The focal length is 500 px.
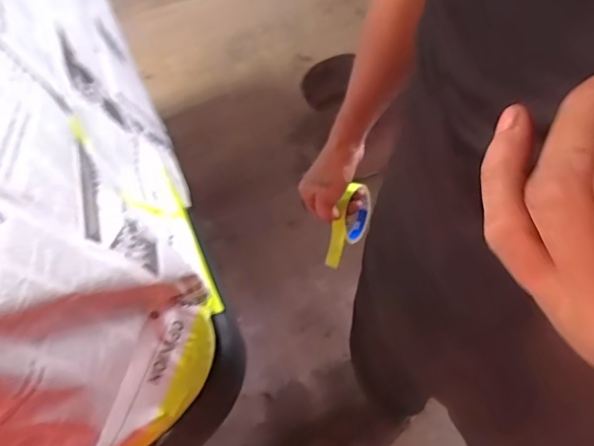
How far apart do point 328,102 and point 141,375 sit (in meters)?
1.196

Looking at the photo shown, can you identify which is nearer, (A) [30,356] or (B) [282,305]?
(A) [30,356]

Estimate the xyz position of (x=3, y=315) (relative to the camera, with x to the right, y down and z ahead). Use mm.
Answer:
(-231, 74, 423)

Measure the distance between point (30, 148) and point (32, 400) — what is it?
242mm

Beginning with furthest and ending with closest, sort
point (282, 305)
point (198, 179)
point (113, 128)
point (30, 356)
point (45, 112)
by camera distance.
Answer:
1. point (198, 179)
2. point (282, 305)
3. point (113, 128)
4. point (45, 112)
5. point (30, 356)

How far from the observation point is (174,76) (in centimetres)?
204.3

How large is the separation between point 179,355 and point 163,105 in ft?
4.754

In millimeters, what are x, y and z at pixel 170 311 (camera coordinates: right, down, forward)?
(-173, 123, 718)

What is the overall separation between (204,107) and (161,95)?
17.4 cm

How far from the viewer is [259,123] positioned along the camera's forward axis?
1.952 meters

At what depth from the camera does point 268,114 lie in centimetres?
195.4

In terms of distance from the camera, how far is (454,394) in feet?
2.144

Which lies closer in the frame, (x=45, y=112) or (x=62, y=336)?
(x=62, y=336)

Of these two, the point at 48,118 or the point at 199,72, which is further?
the point at 199,72

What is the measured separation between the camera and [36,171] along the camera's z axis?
521 millimetres

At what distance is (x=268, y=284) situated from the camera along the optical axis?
5.029ft

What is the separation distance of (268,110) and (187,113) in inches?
12.08

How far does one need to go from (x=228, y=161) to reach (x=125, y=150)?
104.4 cm

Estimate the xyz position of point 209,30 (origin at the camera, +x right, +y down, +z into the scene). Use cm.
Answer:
(-35.8, -80.3, 213.5)

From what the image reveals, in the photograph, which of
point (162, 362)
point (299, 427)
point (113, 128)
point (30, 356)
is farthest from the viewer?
point (299, 427)

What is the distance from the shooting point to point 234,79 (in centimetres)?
201.4

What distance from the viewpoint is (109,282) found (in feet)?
1.788

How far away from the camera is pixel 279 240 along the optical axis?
1.601 metres
